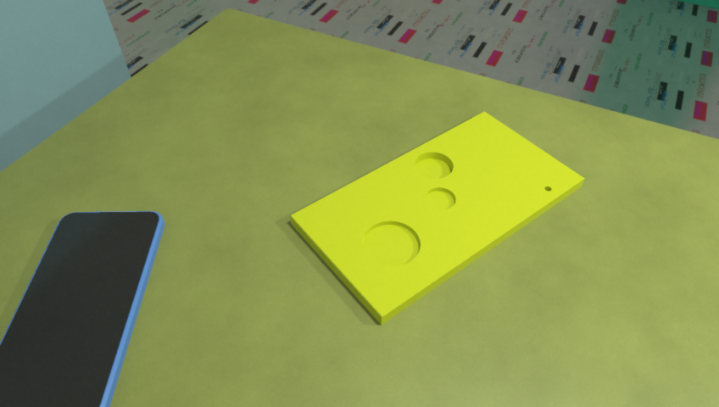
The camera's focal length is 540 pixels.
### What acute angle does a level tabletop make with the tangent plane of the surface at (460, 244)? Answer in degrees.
0

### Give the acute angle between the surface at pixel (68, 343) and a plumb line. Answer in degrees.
90

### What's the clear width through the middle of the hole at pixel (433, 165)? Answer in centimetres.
2.8

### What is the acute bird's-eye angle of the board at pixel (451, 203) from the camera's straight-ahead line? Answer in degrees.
53

